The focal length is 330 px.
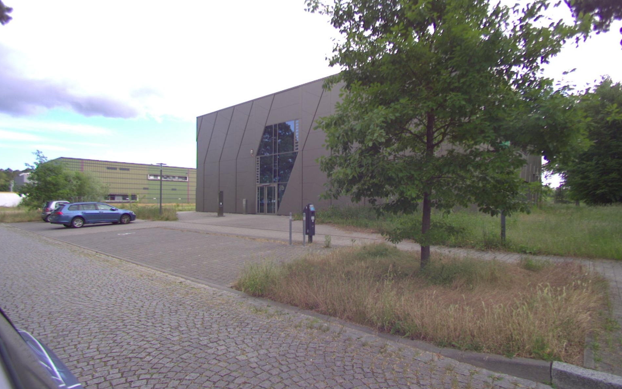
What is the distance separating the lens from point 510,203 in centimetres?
574

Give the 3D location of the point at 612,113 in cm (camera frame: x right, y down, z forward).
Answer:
(352, -92, 387)

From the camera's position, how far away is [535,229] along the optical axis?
11203 millimetres

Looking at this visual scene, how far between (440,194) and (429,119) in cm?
186

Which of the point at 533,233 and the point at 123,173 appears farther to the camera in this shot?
the point at 123,173

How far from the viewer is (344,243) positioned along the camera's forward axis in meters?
11.5

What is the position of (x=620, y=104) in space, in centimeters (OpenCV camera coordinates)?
(359, -102, 385)

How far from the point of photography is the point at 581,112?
13.3 ft

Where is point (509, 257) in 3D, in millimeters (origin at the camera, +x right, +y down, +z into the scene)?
(5173, 1597, 8605)

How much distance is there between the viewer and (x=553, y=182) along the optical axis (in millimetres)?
6631

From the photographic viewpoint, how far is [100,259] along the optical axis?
9220 mm

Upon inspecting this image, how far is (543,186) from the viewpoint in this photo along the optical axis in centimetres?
667

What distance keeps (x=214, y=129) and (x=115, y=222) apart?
1492 cm

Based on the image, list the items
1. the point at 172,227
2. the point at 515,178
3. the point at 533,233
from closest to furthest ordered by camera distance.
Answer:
the point at 515,178 < the point at 533,233 < the point at 172,227

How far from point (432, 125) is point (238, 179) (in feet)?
82.6

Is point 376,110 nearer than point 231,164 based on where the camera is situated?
Yes

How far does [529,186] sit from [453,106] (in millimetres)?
3139

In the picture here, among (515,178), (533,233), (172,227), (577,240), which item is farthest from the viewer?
(172,227)

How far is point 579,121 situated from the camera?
4.16 m

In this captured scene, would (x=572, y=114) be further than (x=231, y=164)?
No

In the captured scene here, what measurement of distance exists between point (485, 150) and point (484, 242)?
244 inches

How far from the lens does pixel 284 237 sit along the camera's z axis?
44.3 ft

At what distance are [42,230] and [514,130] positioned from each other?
78.0ft
